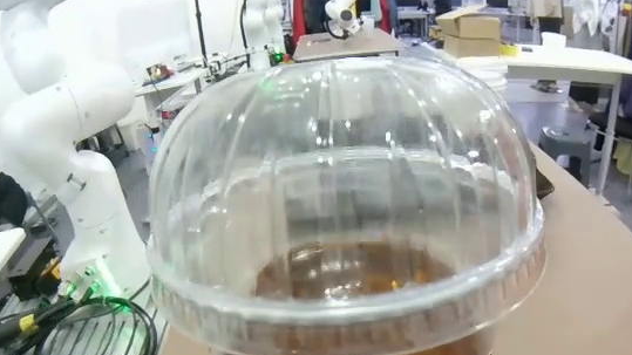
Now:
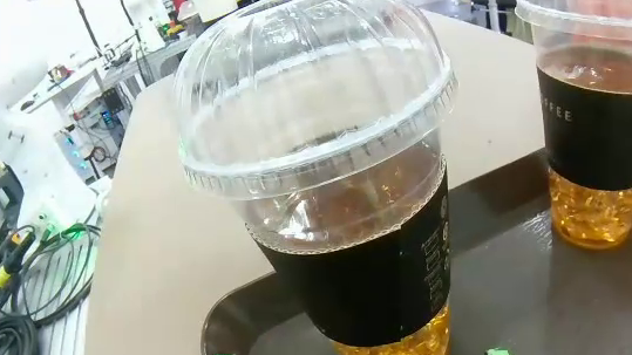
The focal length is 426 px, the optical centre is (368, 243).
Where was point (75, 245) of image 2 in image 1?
[117, 318]
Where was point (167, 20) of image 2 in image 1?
[282, 49]
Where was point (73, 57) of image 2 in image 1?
[176, 60]
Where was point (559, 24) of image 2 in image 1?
out of view
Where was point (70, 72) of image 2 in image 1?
[170, 73]
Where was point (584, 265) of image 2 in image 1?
out of view
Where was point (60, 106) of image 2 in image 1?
[150, 105]
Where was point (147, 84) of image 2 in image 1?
hidden
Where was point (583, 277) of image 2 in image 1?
out of view
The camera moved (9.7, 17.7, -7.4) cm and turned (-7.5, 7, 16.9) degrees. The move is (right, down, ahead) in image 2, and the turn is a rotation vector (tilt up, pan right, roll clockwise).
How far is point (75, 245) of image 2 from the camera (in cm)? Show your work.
Same point in image 1: (117, 318)
Lens distortion: too large to triangulate
Estimated depth ≈ 67.6 cm
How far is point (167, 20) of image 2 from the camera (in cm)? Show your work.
Same point in image 1: (282, 49)
Lens distortion: too large to triangulate
Estimated depth ≈ 227.4 cm
